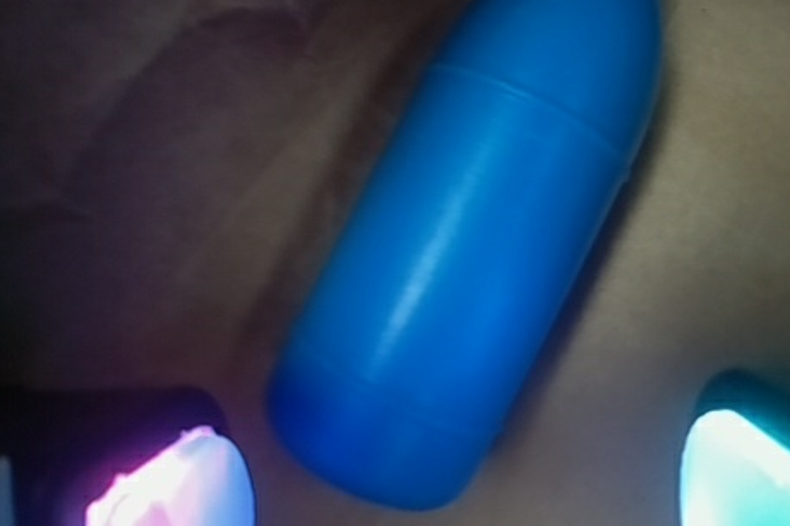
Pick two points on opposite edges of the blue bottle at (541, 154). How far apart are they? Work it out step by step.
Physical span ≈ 3.2 cm
Edges: (416, 92), (615, 191)
Apparent span = √((615 - 416)² + (191 - 92)²) = 222 px
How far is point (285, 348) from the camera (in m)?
0.08
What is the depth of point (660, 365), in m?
0.09
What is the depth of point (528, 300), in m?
0.07
